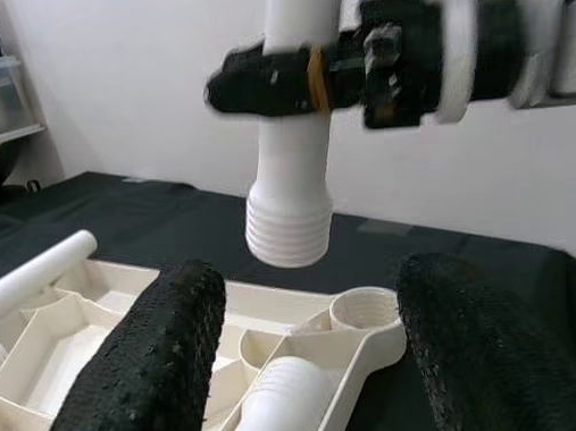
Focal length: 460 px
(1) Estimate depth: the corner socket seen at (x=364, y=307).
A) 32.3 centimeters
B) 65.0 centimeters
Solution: A
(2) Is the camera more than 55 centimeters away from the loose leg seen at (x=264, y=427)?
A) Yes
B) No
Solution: B
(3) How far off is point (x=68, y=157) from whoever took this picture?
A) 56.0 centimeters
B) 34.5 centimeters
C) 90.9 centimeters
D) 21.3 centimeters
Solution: C
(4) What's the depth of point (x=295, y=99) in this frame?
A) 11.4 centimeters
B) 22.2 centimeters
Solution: B
